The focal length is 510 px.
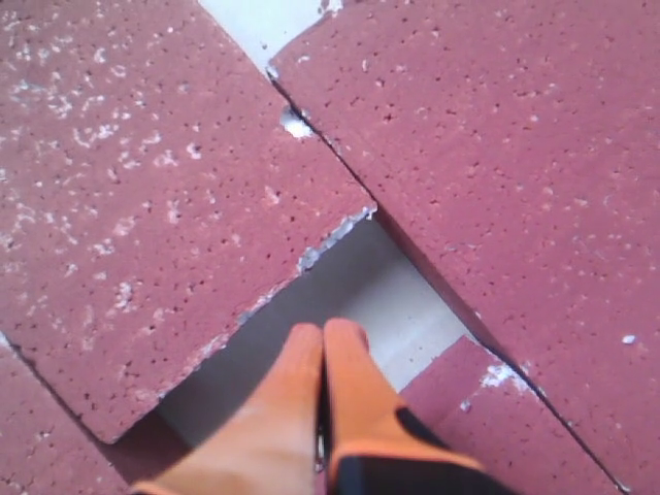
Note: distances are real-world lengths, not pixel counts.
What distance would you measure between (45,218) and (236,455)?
0.445 ft

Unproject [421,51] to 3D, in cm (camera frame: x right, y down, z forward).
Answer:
(3.1, -5.8, 16.9)

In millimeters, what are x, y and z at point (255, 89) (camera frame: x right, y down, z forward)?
(-24, -46, 170)

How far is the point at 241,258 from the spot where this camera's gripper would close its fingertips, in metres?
0.06

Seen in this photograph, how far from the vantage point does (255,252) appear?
0.551 ft

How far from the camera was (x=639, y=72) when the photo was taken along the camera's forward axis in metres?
0.17

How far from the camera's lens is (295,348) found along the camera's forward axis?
100mm

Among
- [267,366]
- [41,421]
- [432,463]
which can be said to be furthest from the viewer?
[267,366]

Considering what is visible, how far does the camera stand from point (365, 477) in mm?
62

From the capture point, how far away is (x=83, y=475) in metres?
0.16

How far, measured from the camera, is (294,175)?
16.8 cm

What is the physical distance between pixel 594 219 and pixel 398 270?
0.08 metres

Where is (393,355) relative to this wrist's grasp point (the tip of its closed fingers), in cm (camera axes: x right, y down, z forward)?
(2.8, 2.2, 9.5)

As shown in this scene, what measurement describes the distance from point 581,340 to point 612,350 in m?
0.01

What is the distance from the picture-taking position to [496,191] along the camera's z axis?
0.553 ft

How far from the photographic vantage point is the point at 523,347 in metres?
0.17

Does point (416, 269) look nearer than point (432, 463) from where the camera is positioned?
No

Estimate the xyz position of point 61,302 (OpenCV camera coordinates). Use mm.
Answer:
(-88, 25, 169)

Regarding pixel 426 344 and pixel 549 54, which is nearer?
pixel 549 54

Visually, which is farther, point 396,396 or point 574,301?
point 574,301

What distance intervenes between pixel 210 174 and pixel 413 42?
8.0 cm

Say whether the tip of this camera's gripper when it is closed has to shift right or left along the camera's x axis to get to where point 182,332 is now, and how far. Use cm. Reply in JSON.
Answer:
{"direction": "left", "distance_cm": 4.8}

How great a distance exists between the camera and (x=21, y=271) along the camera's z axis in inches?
6.66

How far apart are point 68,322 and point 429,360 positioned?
0.14 metres

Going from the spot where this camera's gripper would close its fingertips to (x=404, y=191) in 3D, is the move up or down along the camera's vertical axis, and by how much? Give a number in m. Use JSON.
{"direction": "up", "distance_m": 0.044}

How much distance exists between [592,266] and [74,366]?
0.568 feet

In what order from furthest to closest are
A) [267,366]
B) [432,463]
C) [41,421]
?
[267,366]
[41,421]
[432,463]
